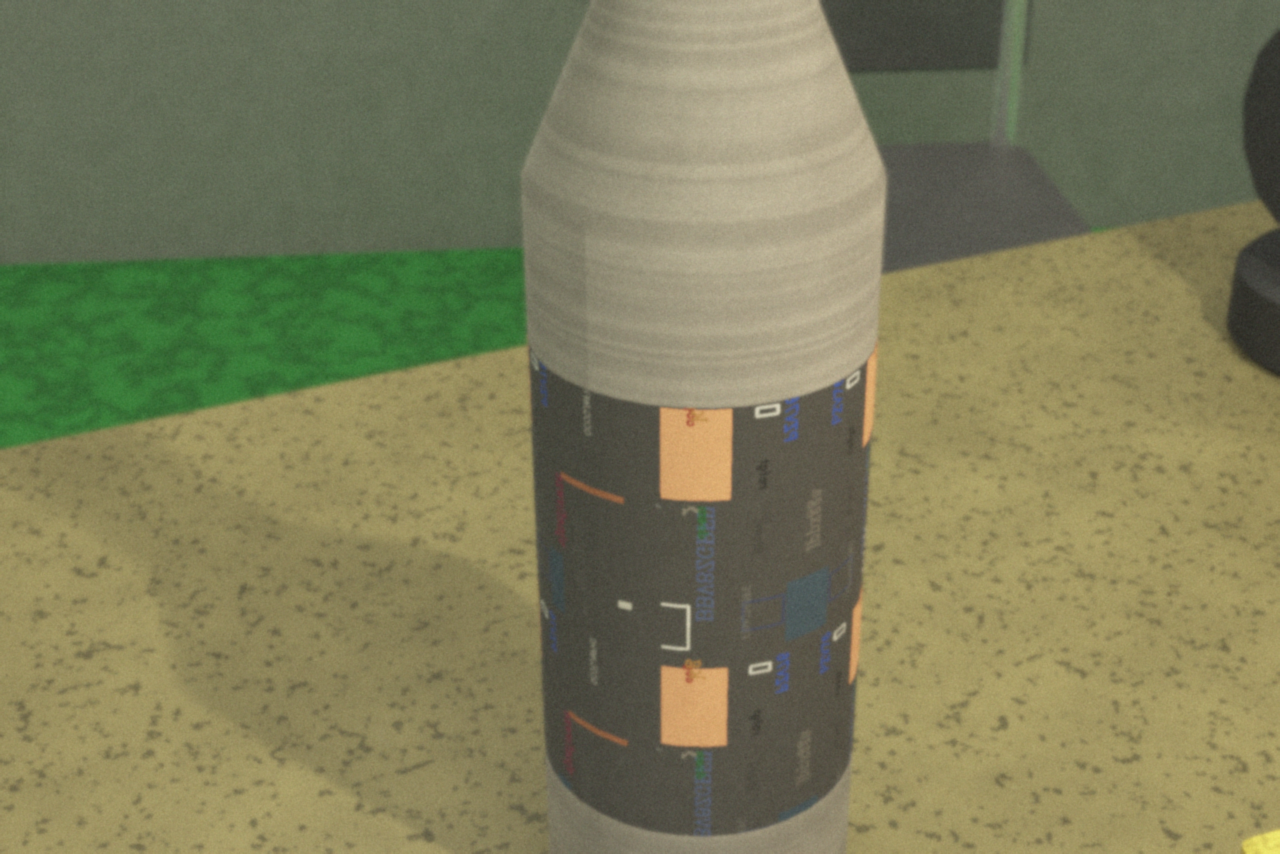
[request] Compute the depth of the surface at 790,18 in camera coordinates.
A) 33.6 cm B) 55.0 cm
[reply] A
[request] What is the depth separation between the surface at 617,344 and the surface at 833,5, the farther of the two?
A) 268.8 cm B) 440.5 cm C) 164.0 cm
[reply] C
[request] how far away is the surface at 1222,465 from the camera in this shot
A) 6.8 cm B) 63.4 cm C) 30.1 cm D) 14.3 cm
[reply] B
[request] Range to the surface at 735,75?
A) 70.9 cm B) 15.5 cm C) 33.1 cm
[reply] C
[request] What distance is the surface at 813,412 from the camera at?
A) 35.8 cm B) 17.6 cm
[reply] A
